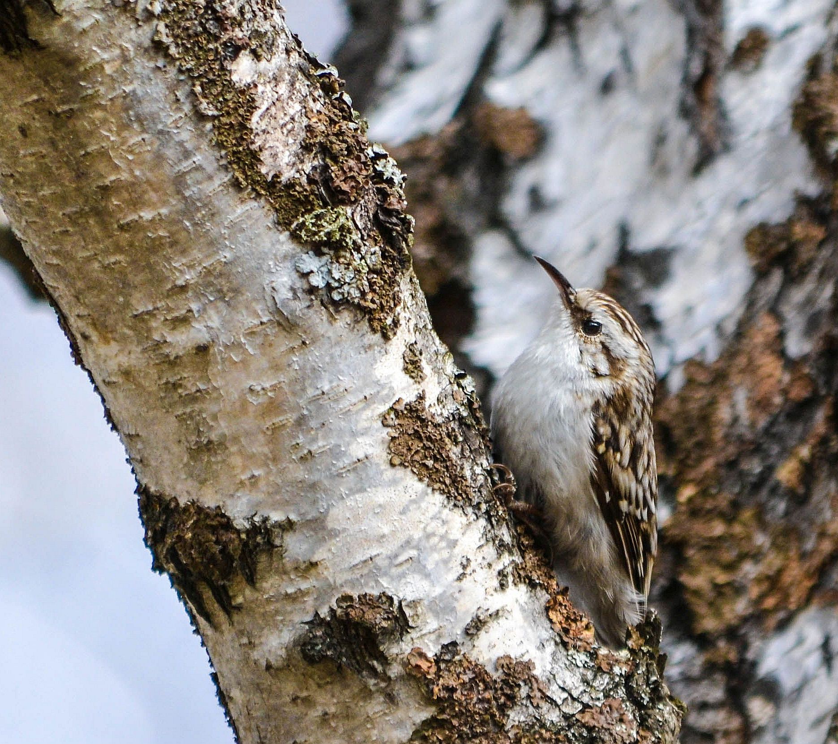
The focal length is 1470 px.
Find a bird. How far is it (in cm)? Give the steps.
Location: (587, 451)
Endpoints: (554, 266), (611, 645)
Span in pixels = sqrt((611 - 554)^2 + (645 - 266)^2) = 383 px
Real span ≈ 11.0 cm
Depth = focal length * real span / span in pixels = 1470 * 11.0 / 383 = 42.2 cm
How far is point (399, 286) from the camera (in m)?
0.316
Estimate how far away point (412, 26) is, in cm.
55.2
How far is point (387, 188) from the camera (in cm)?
31.6
